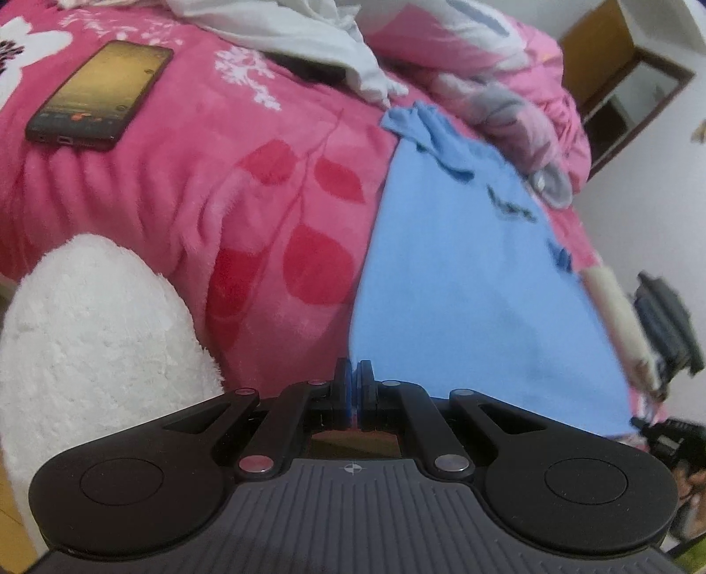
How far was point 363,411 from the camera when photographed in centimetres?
10.0

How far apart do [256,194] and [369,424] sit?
140 millimetres

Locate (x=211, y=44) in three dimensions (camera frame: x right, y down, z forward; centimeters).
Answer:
(-15.9, -27.3, 26.4)

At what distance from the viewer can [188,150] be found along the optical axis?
0.166 meters

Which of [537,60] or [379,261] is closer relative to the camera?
[379,261]

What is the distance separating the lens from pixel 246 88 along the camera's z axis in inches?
9.69

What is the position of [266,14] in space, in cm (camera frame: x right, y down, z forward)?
(-11.4, -35.6, 30.1)

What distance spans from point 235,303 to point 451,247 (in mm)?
180

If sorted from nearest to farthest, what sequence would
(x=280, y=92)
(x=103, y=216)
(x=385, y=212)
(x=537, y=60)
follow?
(x=103, y=216) < (x=385, y=212) < (x=280, y=92) < (x=537, y=60)

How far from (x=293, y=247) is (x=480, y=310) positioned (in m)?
0.147

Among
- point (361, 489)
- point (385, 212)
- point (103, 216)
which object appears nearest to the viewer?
point (361, 489)

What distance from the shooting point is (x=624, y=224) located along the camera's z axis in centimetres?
145.1

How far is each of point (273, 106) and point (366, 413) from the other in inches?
10.24

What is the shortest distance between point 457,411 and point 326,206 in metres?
0.161

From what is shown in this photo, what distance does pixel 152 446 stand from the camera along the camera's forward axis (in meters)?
0.060

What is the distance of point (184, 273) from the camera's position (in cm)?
16.3

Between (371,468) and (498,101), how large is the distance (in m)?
0.768

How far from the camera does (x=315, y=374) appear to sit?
7.24 inches

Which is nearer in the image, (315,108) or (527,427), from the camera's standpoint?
(527,427)

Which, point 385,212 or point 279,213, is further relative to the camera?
point 385,212

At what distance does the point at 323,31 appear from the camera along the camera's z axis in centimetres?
33.9

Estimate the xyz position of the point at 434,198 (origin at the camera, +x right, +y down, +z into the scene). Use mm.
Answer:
(76, -89, 302)

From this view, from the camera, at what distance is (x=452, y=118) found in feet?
2.077
